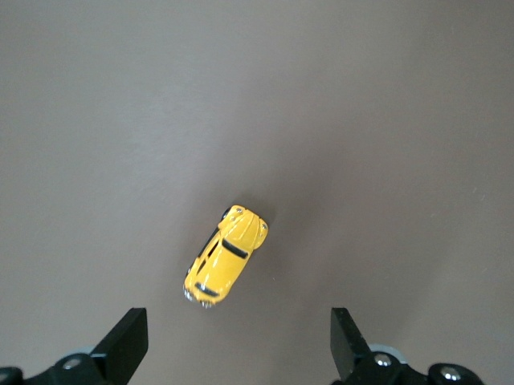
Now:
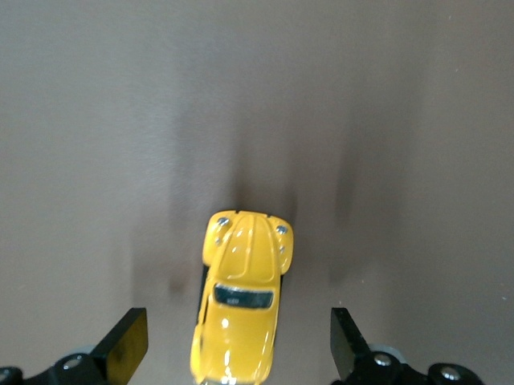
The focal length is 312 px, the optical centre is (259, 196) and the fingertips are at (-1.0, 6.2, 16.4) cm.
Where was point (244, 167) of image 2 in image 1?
[254, 185]
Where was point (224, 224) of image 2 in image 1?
[239, 212]
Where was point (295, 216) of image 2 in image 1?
[272, 223]
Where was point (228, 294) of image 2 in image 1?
[228, 244]
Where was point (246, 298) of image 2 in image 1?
[236, 250]
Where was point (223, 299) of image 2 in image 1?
[225, 245]
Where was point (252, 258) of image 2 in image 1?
[245, 234]
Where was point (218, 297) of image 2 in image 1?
[223, 243]
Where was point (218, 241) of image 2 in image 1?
[233, 219]
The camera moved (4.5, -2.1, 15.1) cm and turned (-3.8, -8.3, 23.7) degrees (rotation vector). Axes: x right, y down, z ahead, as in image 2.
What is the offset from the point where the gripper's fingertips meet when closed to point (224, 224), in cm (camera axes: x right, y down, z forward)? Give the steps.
In image 1: (239, 212)
Lens distortion: small
Without the rotation = (239, 212) rotated by (3.8, 8.3, -23.7) degrees = (287, 189)
Disparity in x = 287 - 224 = 63 px
Pixels from centre = 287 - 259 = 28 px
Depth = (focal length × move right - pixels from centre × move ahead) / disparity = (312 × 4.5 - 28 × 15.1) / 63 = (1404 - 422.8) / 63 = 981.2 / 63 = 15.6 cm
Right of the camera = (x - centre x) × depth / focal length = (224 - 259) × 15.6 / 312 = -1.8 cm
Down from the camera = (y - centre y) × depth / focal length = (224 - 196) × 15.6 / 312 = 1.4 cm
Offset = (right, down, depth) - fingertips = (-1.8, 1.4, 15.6) - (-1.0, 6.2, 16.4) = (-0.8, -4.8, -0.8) cm
Between the fingers? no
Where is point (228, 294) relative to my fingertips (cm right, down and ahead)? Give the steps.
In image 1: (228, 244)
Lens distortion: small
Without the rotation = (228, 244) rotated by (3.8, 8.3, -23.7) degrees = (290, 223)
Disparity in y = 223 - 294 = -71 px
Pixels from centre = 223 - 196 = 27 px
Depth = (focal length × move down - pixels from centre × move ahead) / disparity = (312 × (-2.1) - 27 × 15.1) / (-71) = (-655.2 - 407.7) / (-71) = -1062.9 / (-71) = 15.0 cm
Right of the camera = (x - centre x) × depth / focal length = (228 - 259) × 15.0 / 312 = -1.5 cm
Down from the camera = (y - centre y) × depth / focal length = (294 - 196) × 15.0 / 312 = 4.7 cm
Offset = (right, down, depth) - fingertips = (-1.5, 4.7, 15.0) - (-1.0, 6.2, 16.4) = (-0.5, -1.5, -1.4) cm
Between the fingers? maybe
